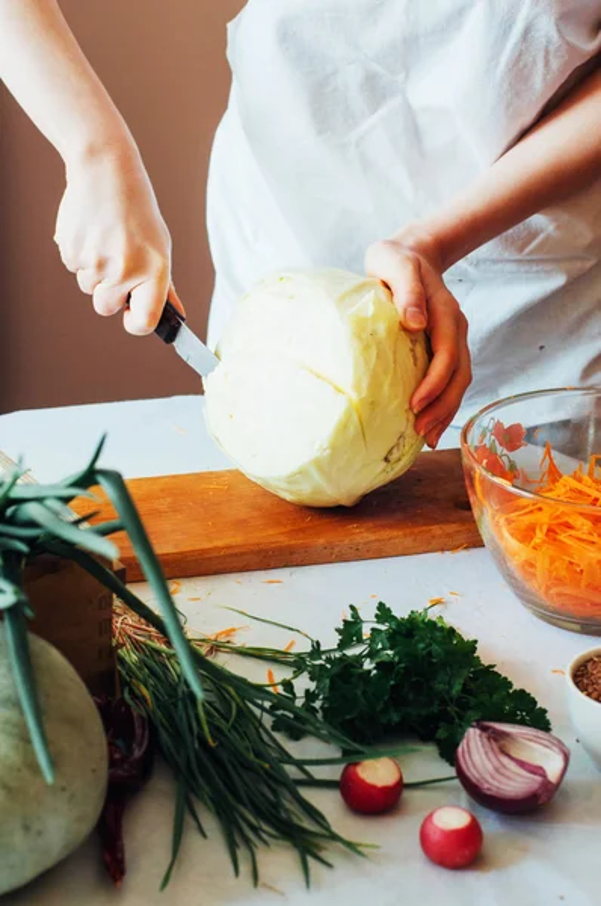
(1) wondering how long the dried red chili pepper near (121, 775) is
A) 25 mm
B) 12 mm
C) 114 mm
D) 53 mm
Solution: C) 114 mm
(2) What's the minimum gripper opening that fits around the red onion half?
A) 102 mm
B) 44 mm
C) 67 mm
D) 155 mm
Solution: C) 67 mm
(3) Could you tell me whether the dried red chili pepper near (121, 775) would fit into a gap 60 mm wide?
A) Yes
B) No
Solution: A) Yes
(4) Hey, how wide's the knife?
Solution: 22 mm
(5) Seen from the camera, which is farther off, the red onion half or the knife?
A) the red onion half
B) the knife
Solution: B) the knife
